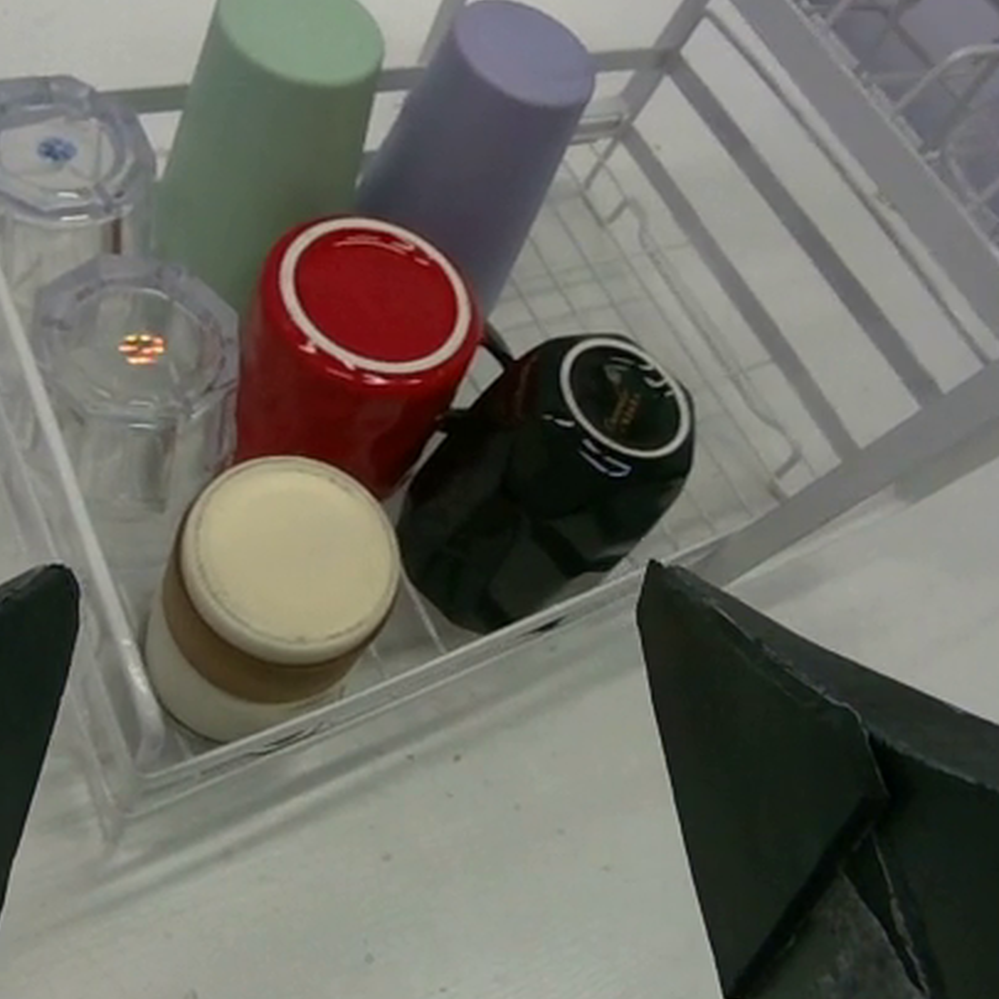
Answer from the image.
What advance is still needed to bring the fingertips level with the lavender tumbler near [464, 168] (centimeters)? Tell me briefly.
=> Approx. 26.0 cm.
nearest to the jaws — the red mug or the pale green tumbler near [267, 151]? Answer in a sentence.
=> The answer is the red mug.
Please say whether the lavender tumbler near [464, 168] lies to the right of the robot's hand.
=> yes
